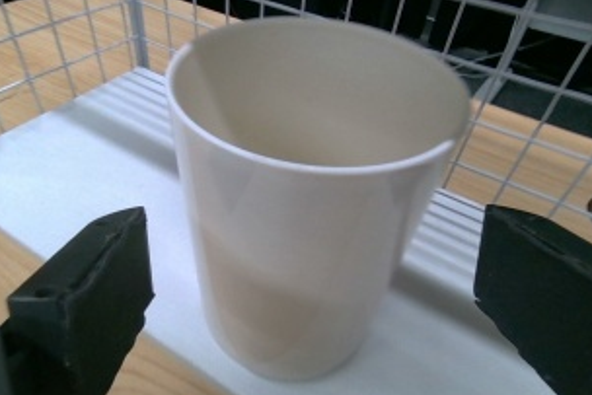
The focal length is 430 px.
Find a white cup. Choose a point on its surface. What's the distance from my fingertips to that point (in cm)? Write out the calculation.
Where the fingertips would meet: at (309, 222), depth: about 11.2 cm
White cup: at (320, 107), depth: about 13.9 cm
Ahead = object depth - fingertip depth = 13.9 - 11.2 = 2.7 cm
Right of the fingertips: about 0.6 cm
Down from the fingertips: about -3.6 cm
Straight-line distance = sqrt(ahead^2 + right^2 + down^2) = sqrt(2.7^2 + 0.6^2 + (-3.6)^2) = 4.5 cm
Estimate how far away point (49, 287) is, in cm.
6.1
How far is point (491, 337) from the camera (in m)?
0.17
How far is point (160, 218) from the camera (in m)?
0.20
